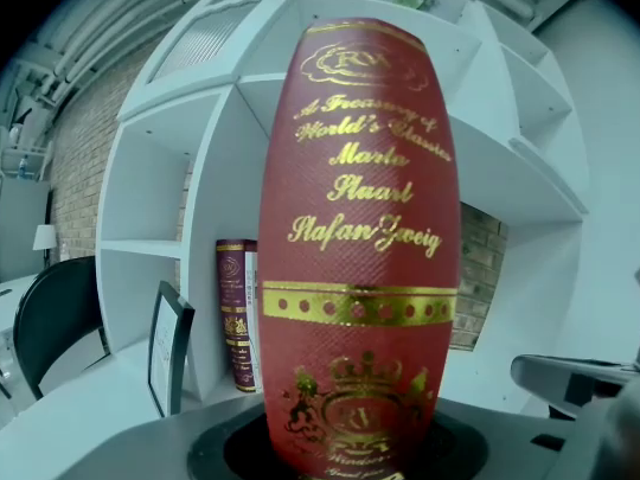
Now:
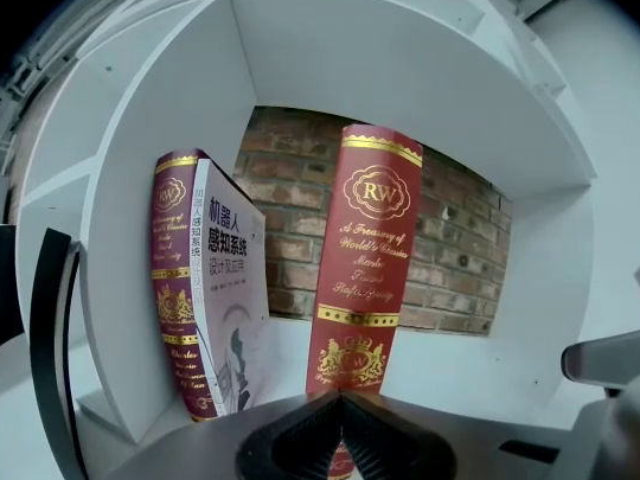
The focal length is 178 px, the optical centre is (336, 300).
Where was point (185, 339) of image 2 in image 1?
[240, 343]
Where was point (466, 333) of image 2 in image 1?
[455, 346]
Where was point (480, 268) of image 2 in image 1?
[472, 289]
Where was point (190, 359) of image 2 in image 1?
[242, 353]
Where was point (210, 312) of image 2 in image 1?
[256, 330]
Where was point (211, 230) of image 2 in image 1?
[256, 287]
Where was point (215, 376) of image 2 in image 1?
[256, 363]
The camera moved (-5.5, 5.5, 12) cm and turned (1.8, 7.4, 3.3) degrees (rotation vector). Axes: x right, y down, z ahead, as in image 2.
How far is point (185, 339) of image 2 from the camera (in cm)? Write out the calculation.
Same point in image 1: (240, 343)
Lens distortion: too large to triangulate
Depth by eye ≈ 13.0 cm
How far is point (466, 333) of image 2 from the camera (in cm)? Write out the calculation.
Same point in image 1: (455, 346)
Lens distortion: too large to triangulate
Depth by eye ≈ 49.7 cm
